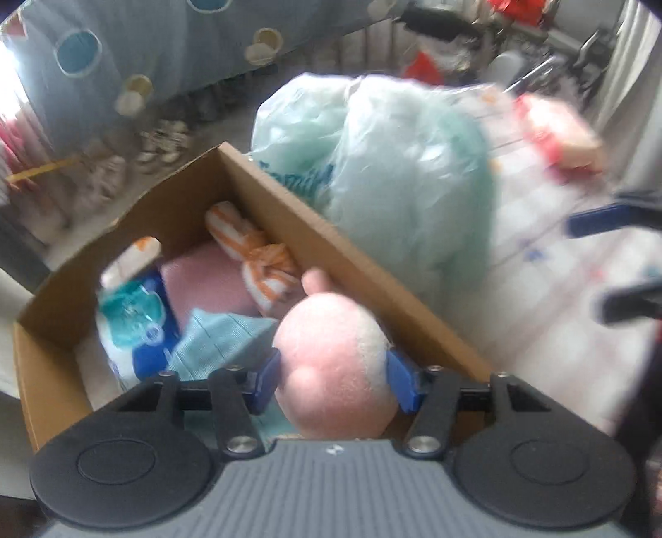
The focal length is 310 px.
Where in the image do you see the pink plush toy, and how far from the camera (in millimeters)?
(331,373), 130 millimeters

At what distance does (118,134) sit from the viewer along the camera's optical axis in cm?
104.8

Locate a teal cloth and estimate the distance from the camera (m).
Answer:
(215, 344), 0.236 m

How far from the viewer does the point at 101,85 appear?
2.655ft

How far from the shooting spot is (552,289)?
0.938ft

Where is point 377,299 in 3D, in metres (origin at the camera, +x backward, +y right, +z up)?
(-0.177, 0.027, -0.009)

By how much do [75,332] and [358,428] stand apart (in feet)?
1.09

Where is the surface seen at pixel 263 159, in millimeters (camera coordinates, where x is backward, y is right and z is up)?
(-245, -57, 106)

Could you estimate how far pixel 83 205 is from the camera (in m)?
1.06

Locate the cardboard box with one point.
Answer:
(54, 397)

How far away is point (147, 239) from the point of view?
10.63 inches

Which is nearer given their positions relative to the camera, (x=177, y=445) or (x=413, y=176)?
(x=177, y=445)

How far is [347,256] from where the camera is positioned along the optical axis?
177 mm

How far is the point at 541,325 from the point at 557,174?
27.7 centimetres

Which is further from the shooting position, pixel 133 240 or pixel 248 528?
pixel 133 240

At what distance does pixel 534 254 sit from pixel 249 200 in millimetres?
324

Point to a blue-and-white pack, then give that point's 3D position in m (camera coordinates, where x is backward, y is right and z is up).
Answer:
(133, 327), at (-0.249, -0.188, -0.042)

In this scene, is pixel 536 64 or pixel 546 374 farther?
pixel 536 64

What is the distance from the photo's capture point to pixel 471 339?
0.888 ft

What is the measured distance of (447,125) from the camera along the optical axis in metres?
0.18

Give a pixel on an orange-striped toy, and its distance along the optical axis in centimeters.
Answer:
(257,257), 27.8 centimeters

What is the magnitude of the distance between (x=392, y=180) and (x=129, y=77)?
135.9 centimetres
